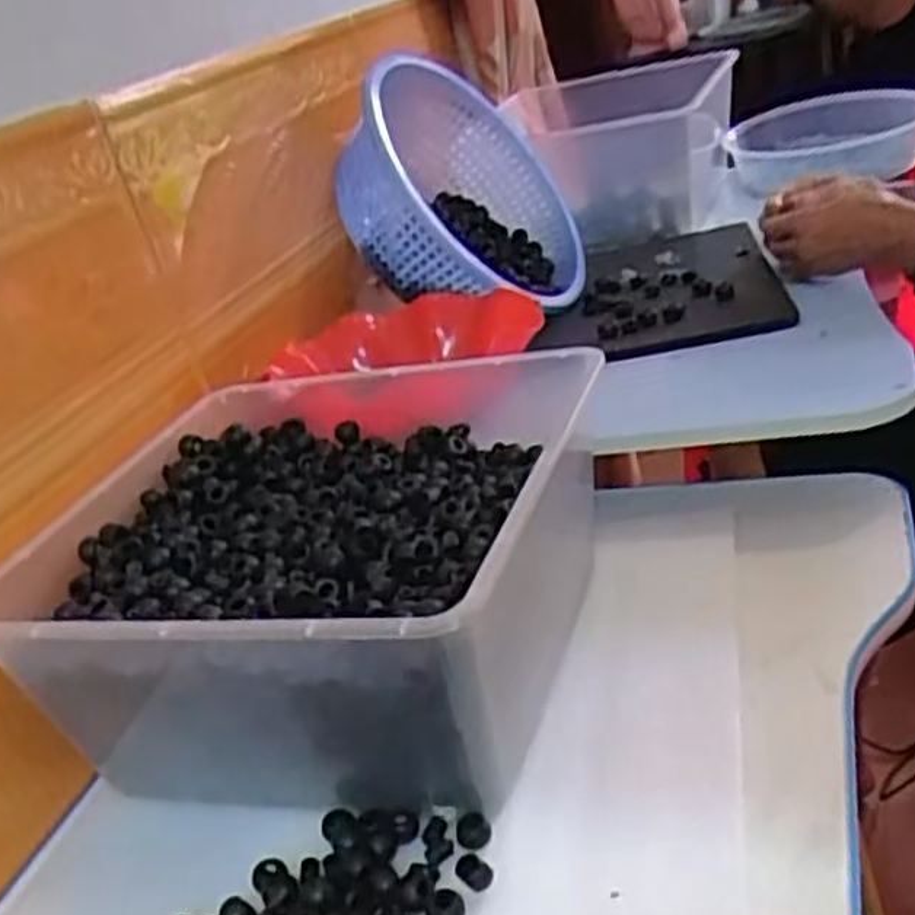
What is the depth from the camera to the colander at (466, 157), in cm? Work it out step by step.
Edge pixels: (365, 74), (570, 306)
Physical size across the line of sight ≈ 31.2 cm
Apparent size = √((570 − 365)² + (306 − 74)²) = 310 px
Focal length ≈ 1020 px
Depth = focal length × physical size / apparent size = 1020 × 31.2 / 310 = 102.7 cm
